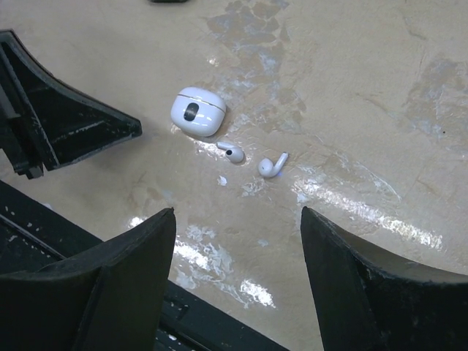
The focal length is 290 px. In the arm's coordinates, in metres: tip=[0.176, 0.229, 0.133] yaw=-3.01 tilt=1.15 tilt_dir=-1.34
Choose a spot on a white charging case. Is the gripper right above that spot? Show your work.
White charging case: at (199, 110)
Where the gripper would land: (268, 232)
Error right in the picture ≈ -0.058 m
Error up in the picture ≈ 0.115 m
Picture right, in the arm's axes = (cos(yaw), sin(yaw)) = (cos(-3.01), sin(-3.01)) = (-0.991, -0.131)
Picture up, in the arm's axes = (-sin(yaw), cos(yaw)) = (0.131, -0.991)
Move = error right · picture right + error up · picture up = -0.058 · (-0.991, -0.131) + 0.115 · (0.131, -0.991) = (0.073, -0.106) m
Goal = tip + move = (0.176, 0.229) + (0.073, -0.106) = (0.249, 0.123) m
Distance to move = √(0.073² + (-0.106)²) = 0.129 m
Lined up (within 0.02 m)? 0.129 ≥ 0.02, so no
